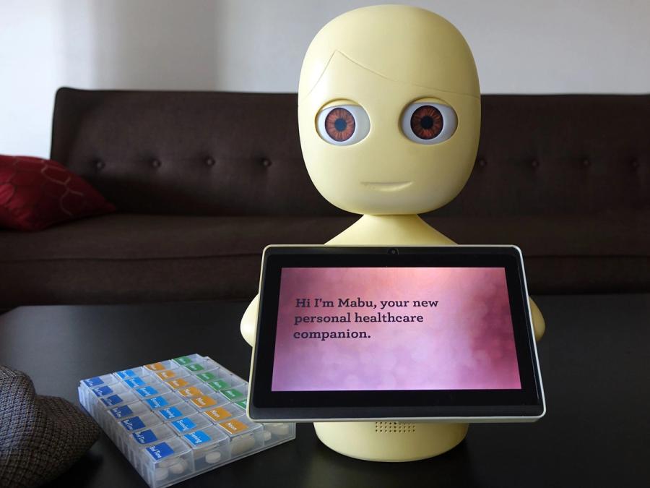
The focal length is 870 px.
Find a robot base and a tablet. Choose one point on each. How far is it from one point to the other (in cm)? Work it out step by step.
Robot base: at (390, 439), depth ≈ 71.8 cm
Tablet: at (395, 335), depth ≈ 70.0 cm
Difference across the image ≈ 8.8 cm
Depth difference = 71.8 - 70.0 = 1.8 cm
Total distance = √(difference across the image² + depth difference²) = √(8.8² + 1.8²) = 9.0 cm
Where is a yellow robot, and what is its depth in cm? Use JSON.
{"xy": [389, 160], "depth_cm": 73.4}
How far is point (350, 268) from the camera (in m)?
0.72
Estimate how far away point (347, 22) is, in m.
0.74
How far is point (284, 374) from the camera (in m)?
0.69
